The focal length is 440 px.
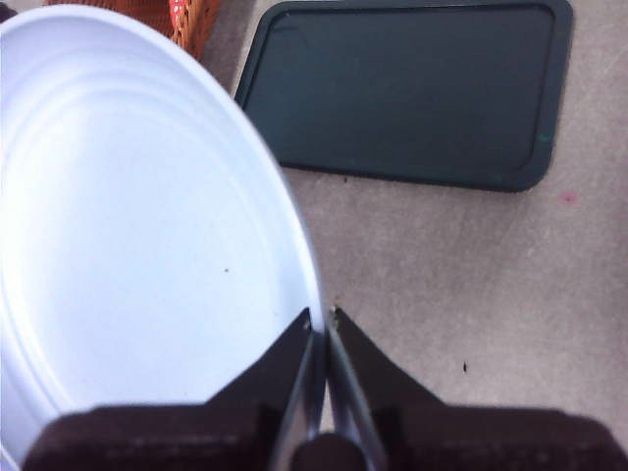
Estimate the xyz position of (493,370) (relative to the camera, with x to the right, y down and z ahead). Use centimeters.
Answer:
(11.0, 8.8, 28.6)

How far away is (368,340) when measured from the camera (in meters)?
0.107

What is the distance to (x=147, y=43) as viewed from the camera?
13.5 centimetres

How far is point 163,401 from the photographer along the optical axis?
17.6 cm

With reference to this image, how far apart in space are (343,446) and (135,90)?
0.133 metres

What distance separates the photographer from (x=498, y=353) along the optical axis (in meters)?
0.287

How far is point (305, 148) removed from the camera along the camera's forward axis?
1.226 feet

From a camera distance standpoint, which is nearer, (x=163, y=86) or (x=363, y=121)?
(x=163, y=86)

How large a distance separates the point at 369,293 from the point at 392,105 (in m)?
0.154

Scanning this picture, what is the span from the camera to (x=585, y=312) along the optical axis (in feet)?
0.915

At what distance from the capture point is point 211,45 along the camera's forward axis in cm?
44.8

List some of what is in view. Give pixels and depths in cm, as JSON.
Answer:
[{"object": "blue plate", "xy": [138, 246], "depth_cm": 17.1}, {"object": "tray", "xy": [407, 93], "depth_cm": 35.9}]

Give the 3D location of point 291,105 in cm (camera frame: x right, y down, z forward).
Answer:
(-2.7, -11.4, 39.2)

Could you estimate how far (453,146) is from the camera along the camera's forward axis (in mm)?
333

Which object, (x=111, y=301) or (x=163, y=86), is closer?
(x=163, y=86)

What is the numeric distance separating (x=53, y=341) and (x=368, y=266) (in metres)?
0.206

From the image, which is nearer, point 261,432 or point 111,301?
point 261,432

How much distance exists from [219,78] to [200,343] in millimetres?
333
